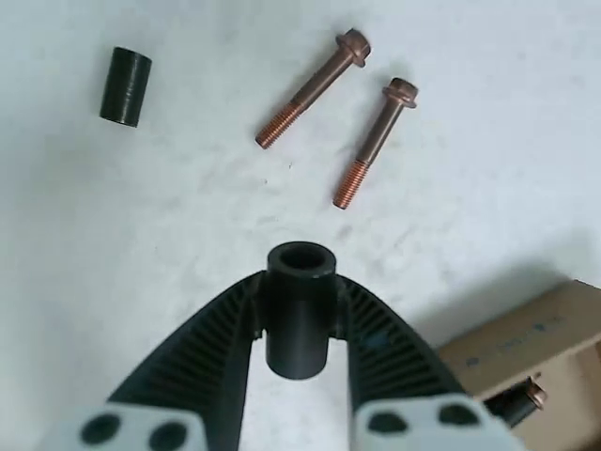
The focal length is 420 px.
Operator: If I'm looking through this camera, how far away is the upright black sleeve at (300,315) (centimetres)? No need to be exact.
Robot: 12 cm.
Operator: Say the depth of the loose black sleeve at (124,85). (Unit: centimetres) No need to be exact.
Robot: 20 cm.
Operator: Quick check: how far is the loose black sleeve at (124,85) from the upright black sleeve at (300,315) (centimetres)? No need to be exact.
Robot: 14 cm.
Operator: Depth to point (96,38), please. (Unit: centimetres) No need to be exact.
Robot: 20 cm.
